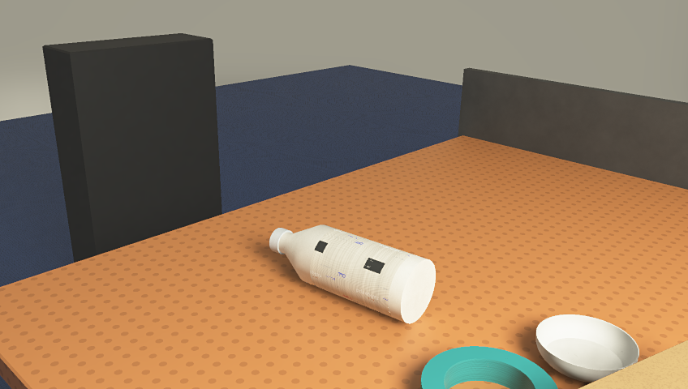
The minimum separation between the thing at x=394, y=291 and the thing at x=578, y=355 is 11.7 centimeters.
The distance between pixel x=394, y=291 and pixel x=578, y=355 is 18.3 centimeters.
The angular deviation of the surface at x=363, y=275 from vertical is 25°.
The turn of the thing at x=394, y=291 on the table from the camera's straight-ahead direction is 53°.
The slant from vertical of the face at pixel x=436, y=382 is 90°.
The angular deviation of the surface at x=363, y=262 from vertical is 48°.
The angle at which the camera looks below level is 21°.
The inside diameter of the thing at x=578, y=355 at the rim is 8.9 centimeters.
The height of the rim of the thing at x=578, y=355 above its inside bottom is 2.1 centimeters.
